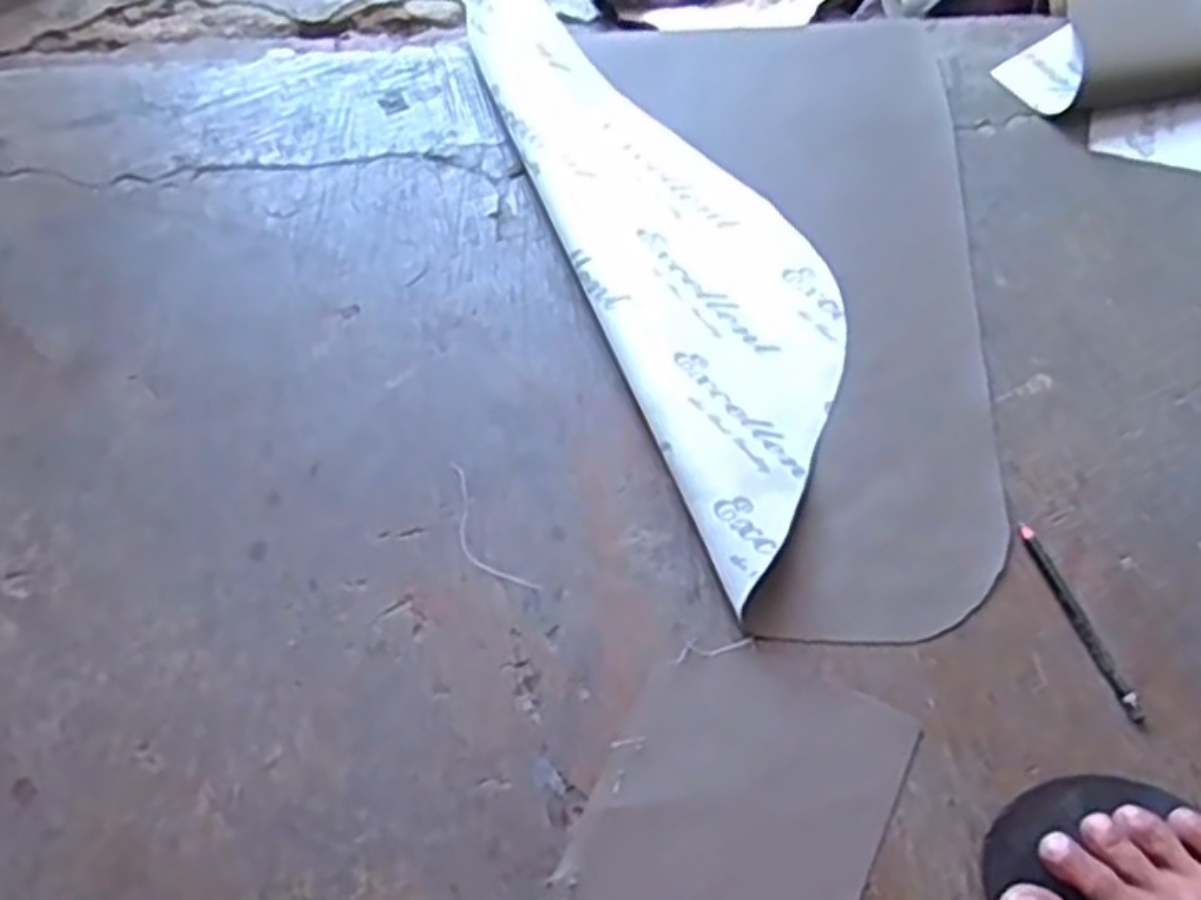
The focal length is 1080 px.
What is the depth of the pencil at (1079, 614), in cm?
60.4
